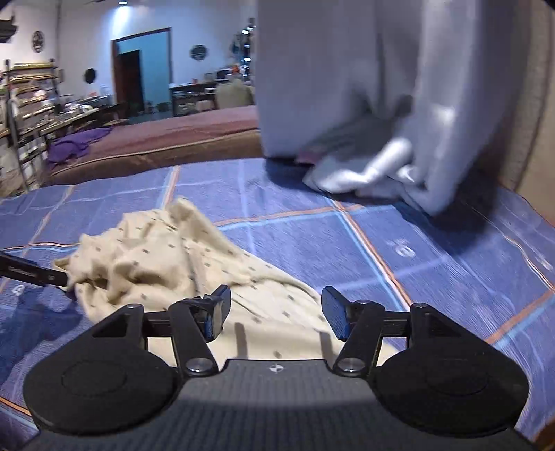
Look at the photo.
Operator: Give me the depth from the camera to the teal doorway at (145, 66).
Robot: Roughly 144.8 inches
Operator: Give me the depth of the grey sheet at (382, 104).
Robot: Roughly 16.7 inches
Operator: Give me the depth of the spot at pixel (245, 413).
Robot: Roughly 1.6 inches
